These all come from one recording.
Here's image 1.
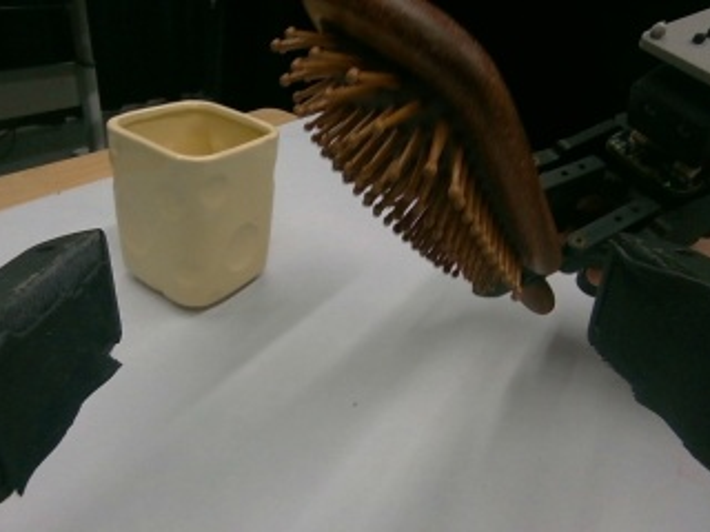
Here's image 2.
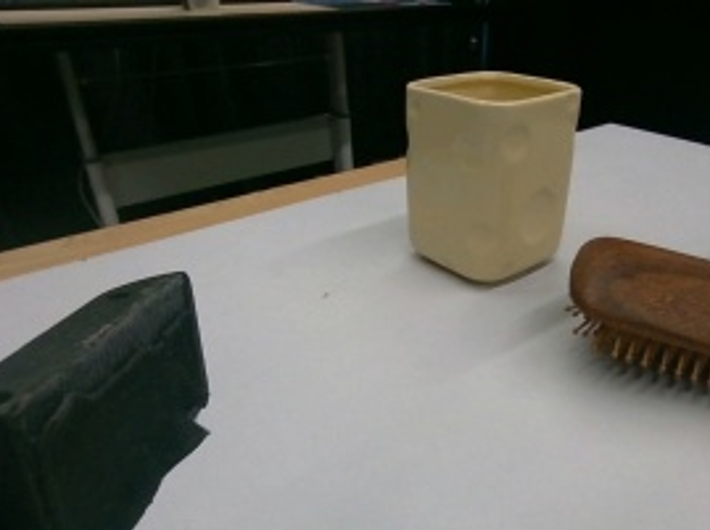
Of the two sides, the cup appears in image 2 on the right.
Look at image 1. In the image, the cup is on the left.
